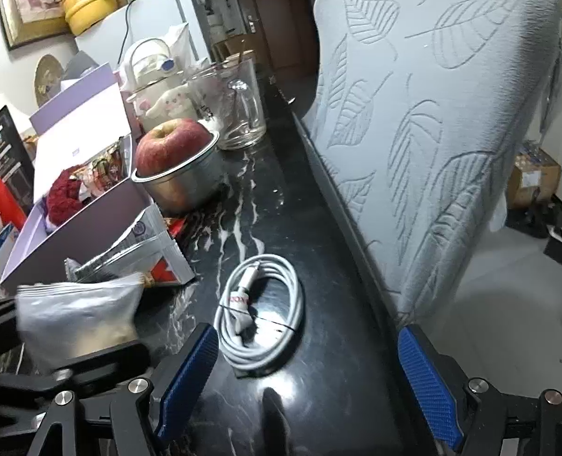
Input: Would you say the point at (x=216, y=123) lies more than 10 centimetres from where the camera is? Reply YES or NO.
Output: YES
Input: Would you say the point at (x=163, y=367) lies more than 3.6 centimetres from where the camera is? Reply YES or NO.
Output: YES
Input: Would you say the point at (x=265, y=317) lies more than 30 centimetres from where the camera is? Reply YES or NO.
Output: NO
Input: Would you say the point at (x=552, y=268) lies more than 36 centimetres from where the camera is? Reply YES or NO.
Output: YES
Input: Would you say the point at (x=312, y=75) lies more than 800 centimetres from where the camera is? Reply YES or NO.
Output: NO
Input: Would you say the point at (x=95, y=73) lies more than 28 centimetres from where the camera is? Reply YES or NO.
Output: YES
